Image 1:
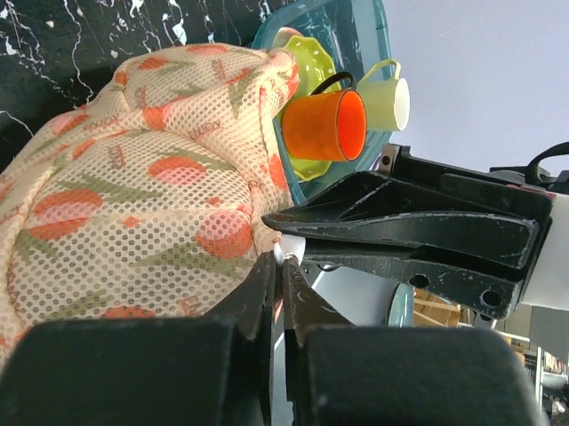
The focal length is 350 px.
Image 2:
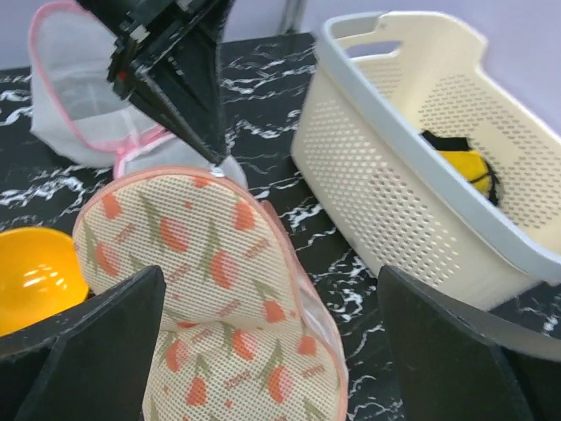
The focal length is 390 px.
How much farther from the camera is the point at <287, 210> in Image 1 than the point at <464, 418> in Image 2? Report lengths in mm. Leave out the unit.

98

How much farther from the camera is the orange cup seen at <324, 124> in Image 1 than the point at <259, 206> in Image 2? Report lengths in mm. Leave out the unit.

139

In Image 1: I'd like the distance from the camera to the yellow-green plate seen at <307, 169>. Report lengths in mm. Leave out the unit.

506

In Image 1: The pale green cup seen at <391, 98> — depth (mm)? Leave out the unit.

533

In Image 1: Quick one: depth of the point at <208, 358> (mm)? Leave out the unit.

31

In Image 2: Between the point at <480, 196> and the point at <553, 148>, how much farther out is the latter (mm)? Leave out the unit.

176

